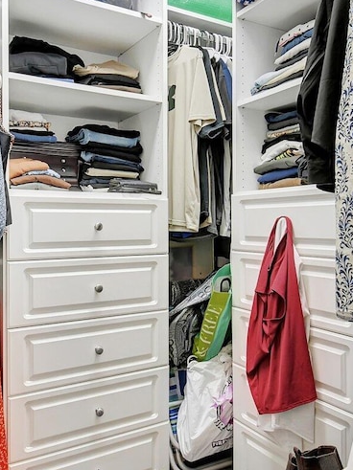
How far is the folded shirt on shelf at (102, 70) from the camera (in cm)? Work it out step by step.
Edges: (74, 69), (138, 71)
Actual size ≈ 28.6 cm
Apparent size = √((138 − 74)² + (71 − 69)²) = 64 px
Focal length ≈ 450 px
Depth = focal length × actual size / apparent size = 450 × 28.6 / 64 = 201.1 cm
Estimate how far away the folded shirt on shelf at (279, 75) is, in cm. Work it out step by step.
Edges: (251, 89), (305, 64)
Actual size ≈ 23.3 cm
Apparent size = √((305 − 251)² + (89 − 64)²) = 60 px
Depth = focal length × actual size / apparent size = 450 × 23.3 / 60 = 174.8 cm
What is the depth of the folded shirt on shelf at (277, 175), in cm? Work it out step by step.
Edges: (257, 180), (298, 170)
Actual size ≈ 17.2 cm
Apparent size = √((298 − 257)² + (180 − 170)²) = 42 px
Depth = focal length × actual size / apparent size = 450 × 17.2 / 42 = 184.3 cm
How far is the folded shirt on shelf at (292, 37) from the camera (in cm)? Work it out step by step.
Edges: (275, 49), (315, 22)
Actual size ≈ 19.1 cm
Apparent size = √((315 − 275)² + (49 − 22)²) = 48 px
Depth = focal length × actual size / apparent size = 450 × 19.1 / 48 = 179.1 cm
